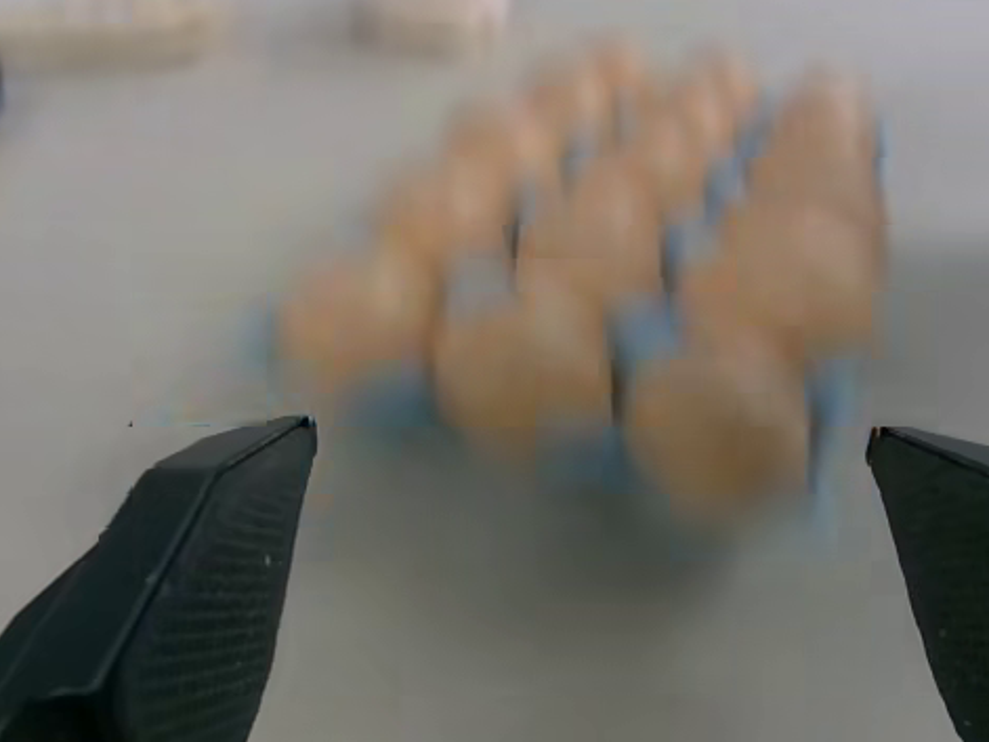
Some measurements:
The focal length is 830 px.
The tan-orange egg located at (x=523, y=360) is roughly 4.1 cm across.
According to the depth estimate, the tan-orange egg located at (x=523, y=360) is 18.0 cm from the camera.
